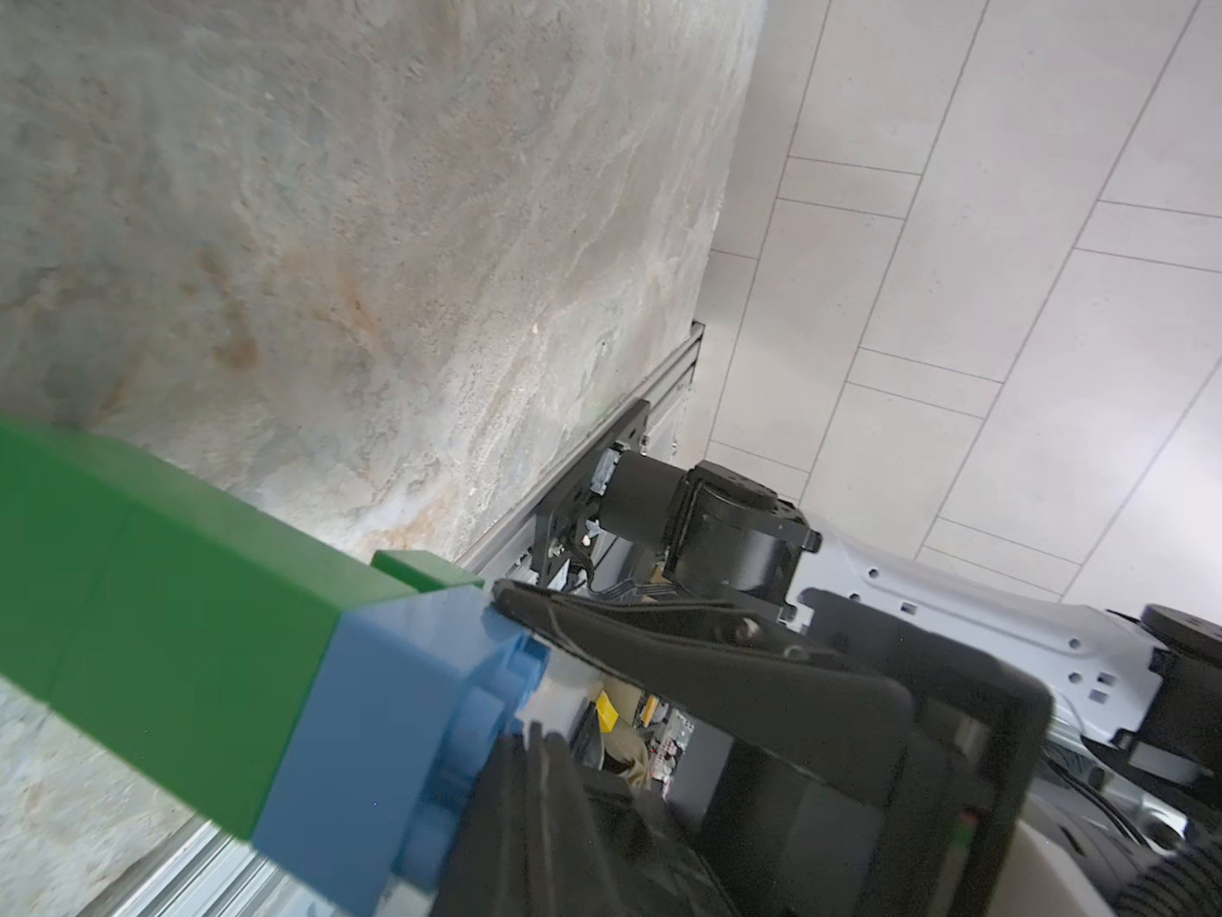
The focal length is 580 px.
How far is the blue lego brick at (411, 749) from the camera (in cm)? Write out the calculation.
Physical span ≈ 2.4 cm
Edges: (308, 697), (474, 781)
Apparent span = √((474 − 308)² + (781 − 697)²) = 186 px
Distance = focal length × physical span ÷ apparent span = 580 × 2.4 ÷ 186 = 7.5 cm
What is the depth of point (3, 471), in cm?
8.5
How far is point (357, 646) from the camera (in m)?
0.07
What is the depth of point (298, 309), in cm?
13.9
